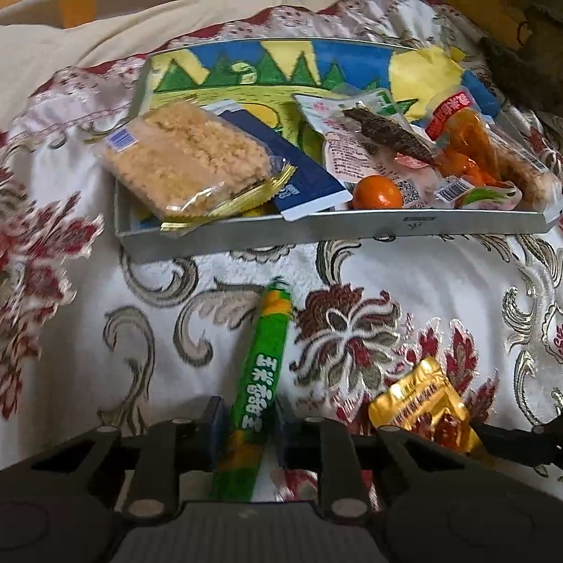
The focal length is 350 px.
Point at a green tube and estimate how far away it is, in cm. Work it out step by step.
Position in the image: (251, 411)
Opposite edges: (238, 386), (275, 395)
Span in the image = sqrt((275 - 238)^2 + (395 - 386)^2) = 38 px
True span ≈ 1.6 cm
Depth = focal length * true span / span in the image = 350 * 1.6 / 38 = 14.7 cm
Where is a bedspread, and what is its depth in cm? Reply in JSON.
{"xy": [18, 331], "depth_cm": 16.4}
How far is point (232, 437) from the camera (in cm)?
13.0
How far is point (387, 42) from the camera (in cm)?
30.5
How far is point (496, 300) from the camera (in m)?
0.193
